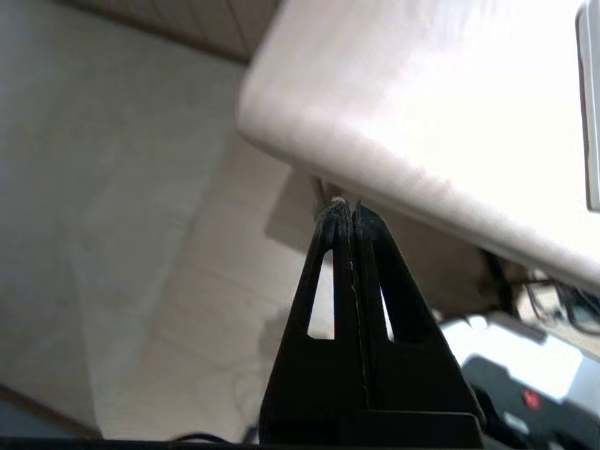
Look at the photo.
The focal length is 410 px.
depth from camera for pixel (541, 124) From the lens, pixel (541, 124) is about 27.3 centimeters away.
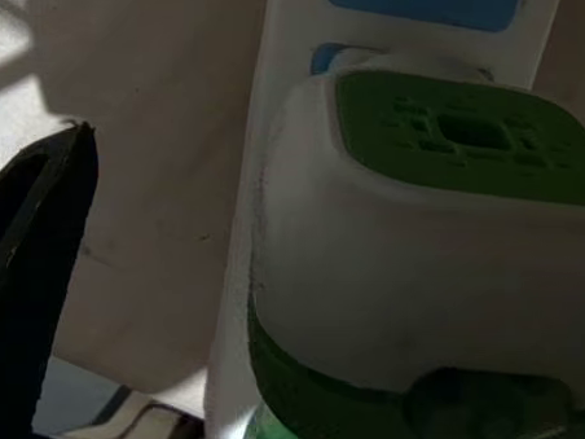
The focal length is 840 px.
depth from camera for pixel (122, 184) From the lens, pixel (122, 184) is about 21.9 centimeters away.
